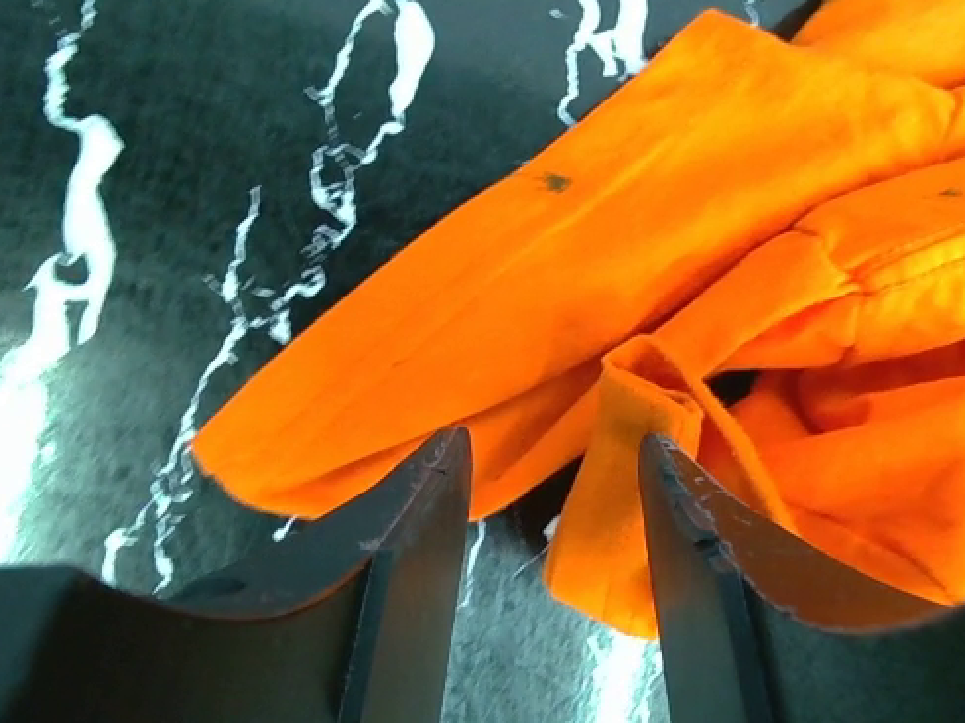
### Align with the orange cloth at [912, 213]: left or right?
right

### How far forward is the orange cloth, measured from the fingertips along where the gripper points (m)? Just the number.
0.06

